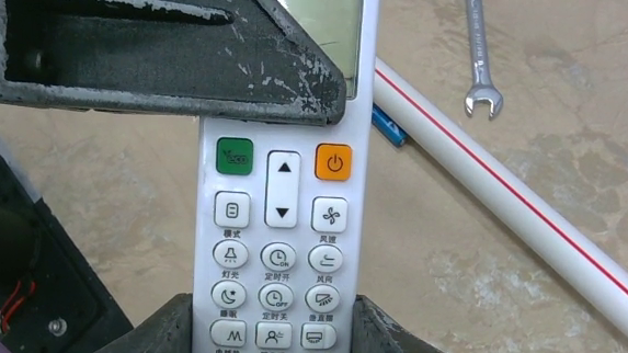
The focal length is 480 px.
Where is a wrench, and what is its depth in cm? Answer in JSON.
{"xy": [482, 93], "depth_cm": 33.0}
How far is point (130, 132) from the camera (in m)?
0.409
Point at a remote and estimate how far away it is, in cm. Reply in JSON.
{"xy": [283, 172], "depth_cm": 12.8}
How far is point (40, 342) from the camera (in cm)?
36.3
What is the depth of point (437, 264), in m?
0.307
